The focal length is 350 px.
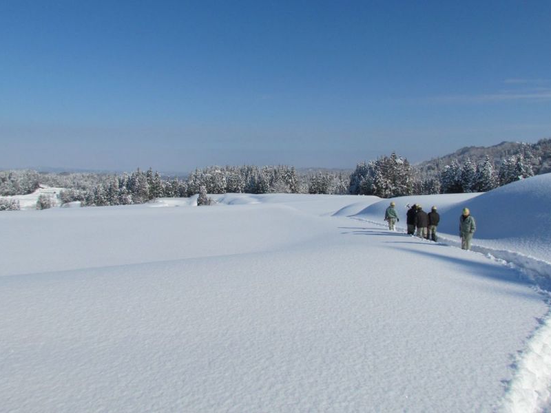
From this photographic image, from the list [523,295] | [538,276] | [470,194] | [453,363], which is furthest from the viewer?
[470,194]

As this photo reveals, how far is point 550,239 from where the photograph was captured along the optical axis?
14607 millimetres

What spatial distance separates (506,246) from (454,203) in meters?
12.6

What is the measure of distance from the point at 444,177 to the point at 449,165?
3452 millimetres

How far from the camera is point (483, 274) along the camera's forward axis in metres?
9.09

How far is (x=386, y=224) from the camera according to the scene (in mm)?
24196

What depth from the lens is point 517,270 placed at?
9968mm

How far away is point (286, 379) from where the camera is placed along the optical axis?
3867mm

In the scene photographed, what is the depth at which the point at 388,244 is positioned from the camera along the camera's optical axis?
1341 centimetres

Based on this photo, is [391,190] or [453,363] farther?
[391,190]

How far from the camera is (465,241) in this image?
45.8 feet

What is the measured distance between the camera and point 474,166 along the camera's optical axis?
61.0 meters

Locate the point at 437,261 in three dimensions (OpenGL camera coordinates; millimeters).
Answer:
(4832, -1628, -10248)

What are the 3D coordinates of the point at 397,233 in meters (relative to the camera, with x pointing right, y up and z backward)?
(6.62, -1.43, -18.67)

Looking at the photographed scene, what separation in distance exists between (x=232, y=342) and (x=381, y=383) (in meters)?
2.00

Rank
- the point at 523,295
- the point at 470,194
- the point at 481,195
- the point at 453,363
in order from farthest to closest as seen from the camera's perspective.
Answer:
the point at 470,194 → the point at 481,195 → the point at 523,295 → the point at 453,363

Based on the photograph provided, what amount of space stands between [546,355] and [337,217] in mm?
25256

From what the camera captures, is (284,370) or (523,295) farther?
(523,295)

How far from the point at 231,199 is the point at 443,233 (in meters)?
60.0

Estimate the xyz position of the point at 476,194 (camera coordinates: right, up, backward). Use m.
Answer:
(18.65, 1.12, -31.85)

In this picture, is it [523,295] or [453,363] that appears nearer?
[453,363]

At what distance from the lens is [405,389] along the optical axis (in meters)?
3.71

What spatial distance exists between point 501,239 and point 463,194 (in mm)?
19899
